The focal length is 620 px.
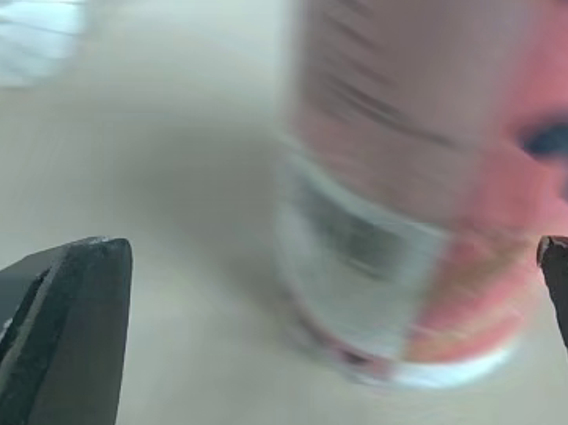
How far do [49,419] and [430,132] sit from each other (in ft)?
0.21

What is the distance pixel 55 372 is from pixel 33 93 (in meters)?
0.17

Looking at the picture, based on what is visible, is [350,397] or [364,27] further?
[350,397]

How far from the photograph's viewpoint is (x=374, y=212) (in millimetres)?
109

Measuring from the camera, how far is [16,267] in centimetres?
7.7

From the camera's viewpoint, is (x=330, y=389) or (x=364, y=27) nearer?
(x=364, y=27)

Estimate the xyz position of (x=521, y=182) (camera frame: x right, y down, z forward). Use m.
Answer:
(0.038, -0.005, 0.099)

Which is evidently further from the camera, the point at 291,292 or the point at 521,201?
the point at 291,292

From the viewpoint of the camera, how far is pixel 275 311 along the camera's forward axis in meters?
0.15

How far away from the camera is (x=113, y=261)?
92 millimetres

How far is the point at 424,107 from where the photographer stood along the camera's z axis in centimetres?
9.1

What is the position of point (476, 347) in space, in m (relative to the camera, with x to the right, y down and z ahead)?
(0.042, 0.029, 0.135)

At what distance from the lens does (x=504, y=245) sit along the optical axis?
0.11m

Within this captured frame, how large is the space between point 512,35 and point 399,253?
1.80 inches

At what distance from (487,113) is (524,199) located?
19mm

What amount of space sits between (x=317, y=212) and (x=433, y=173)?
2.8cm

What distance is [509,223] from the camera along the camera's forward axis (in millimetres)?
105

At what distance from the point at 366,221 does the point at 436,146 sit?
0.072ft

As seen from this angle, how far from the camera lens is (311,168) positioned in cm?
11.4

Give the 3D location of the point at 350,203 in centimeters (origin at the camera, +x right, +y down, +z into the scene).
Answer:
(1.2, -0.2, 11.1)

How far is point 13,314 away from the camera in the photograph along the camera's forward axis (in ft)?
0.22
